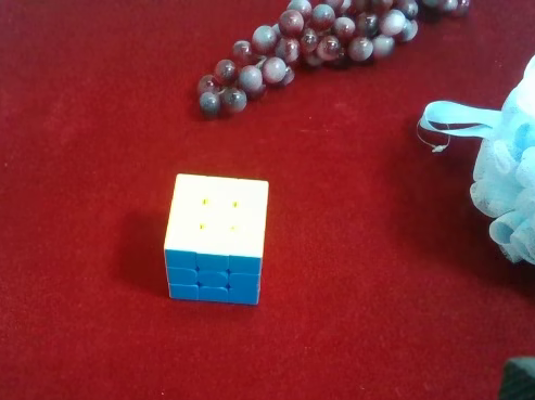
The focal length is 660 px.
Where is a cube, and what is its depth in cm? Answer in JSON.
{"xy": [215, 232], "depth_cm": 37.4}
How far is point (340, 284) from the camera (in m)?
0.420
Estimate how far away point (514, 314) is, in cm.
40.9
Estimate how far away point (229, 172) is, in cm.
47.1
